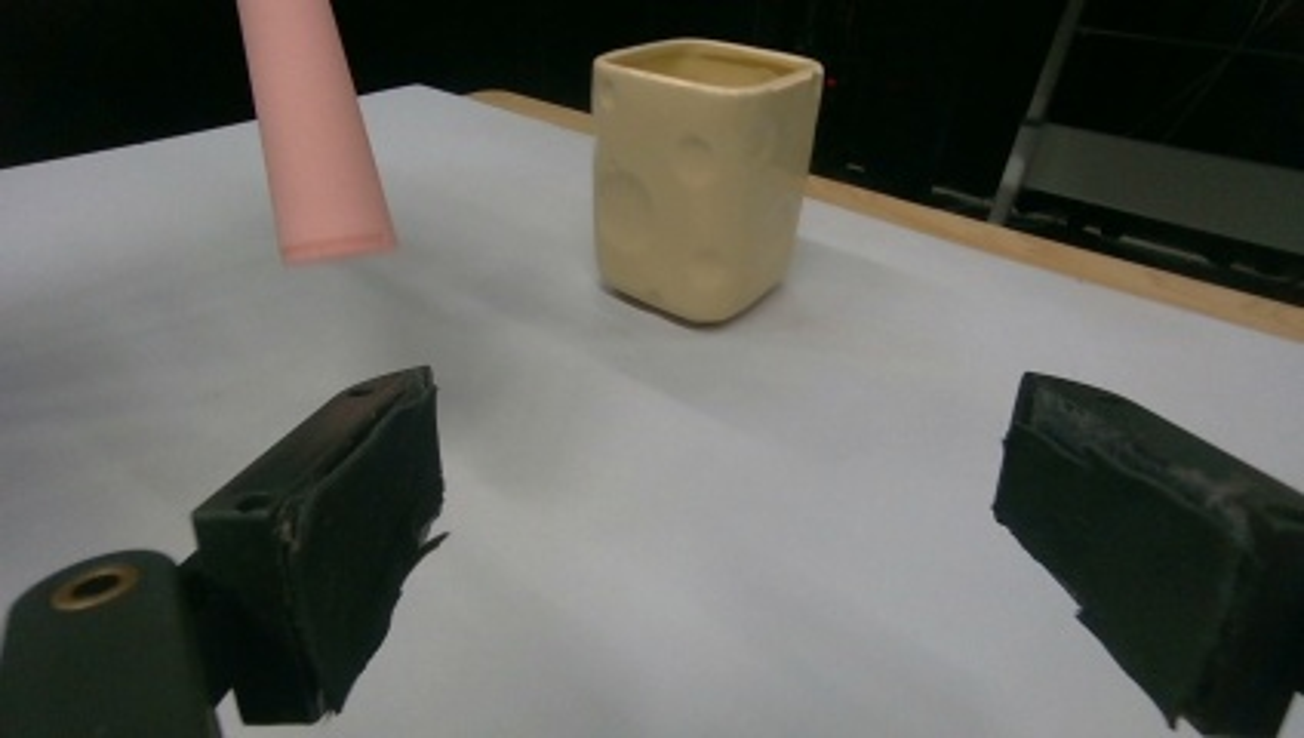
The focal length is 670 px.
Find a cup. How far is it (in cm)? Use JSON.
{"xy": [708, 176], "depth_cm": 27.1}
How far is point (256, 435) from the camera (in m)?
0.25
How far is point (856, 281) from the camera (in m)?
0.37
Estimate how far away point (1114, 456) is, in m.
0.07
